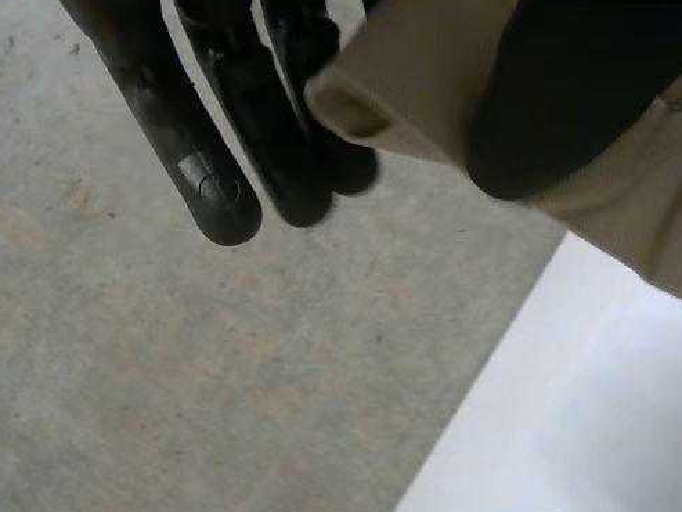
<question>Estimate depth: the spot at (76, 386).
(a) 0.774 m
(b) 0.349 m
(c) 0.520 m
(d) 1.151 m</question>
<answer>c</answer>
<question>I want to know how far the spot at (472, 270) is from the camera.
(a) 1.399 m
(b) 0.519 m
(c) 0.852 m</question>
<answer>b</answer>
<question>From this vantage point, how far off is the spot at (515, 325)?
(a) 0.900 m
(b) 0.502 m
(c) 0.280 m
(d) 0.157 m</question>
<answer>b</answer>
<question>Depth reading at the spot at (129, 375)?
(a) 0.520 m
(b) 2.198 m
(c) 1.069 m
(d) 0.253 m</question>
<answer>a</answer>
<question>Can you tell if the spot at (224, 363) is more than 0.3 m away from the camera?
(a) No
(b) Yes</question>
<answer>b</answer>
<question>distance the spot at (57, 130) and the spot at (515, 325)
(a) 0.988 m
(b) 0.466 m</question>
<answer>b</answer>
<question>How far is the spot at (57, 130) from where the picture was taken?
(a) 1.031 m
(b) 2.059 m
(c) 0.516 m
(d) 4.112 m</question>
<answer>c</answer>
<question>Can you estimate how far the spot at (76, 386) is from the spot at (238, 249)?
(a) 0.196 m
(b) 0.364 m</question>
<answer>a</answer>
